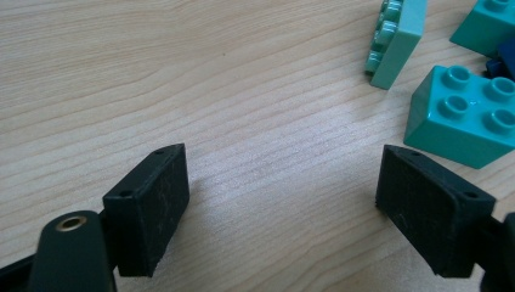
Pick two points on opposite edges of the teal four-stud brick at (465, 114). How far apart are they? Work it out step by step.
Actual span ≈ 3.6 cm
Edge pixels: (453, 160), (476, 75)
Apparent span = √((476 - 453)² + (160 - 75)²) = 88 px
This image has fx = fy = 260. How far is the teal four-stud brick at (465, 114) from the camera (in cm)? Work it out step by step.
Distance = focal length · actual span / apparent span = 260 · 3.6 / 88 = 10.6 cm
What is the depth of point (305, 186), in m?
0.106
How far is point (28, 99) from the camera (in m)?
0.127
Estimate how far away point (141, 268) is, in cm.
6.1
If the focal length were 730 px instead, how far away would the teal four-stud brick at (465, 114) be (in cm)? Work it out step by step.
Distance = focal length · actual span / apparent span = 730 · 3.6 / 88 = 29.9 cm
